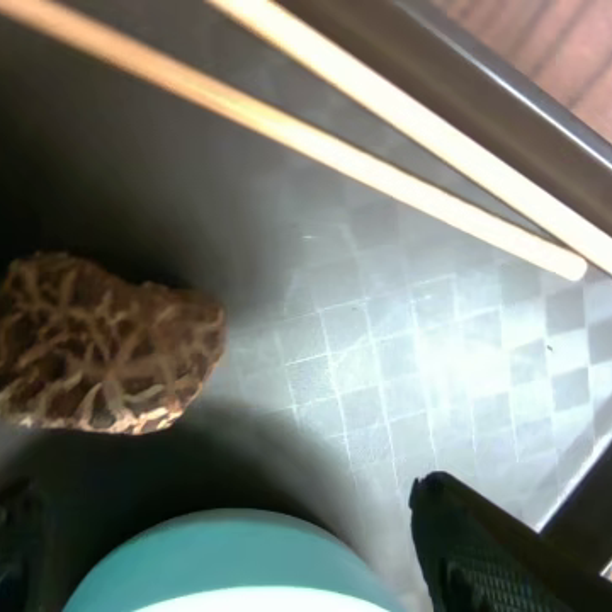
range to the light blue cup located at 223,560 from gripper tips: 4 cm.
